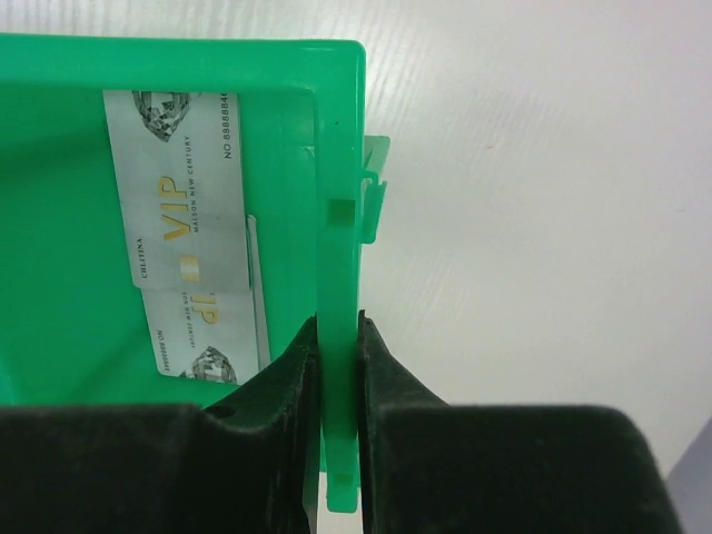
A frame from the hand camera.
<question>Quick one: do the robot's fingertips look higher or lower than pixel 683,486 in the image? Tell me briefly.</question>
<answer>The robot's fingertips are higher in the image.</answer>
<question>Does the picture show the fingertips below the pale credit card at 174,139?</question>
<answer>Yes.</answer>
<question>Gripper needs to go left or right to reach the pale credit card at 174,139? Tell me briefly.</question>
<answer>That's left.</answer>
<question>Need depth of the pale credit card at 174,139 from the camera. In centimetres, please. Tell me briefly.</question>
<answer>Estimated at 18.0 centimetres.</answer>
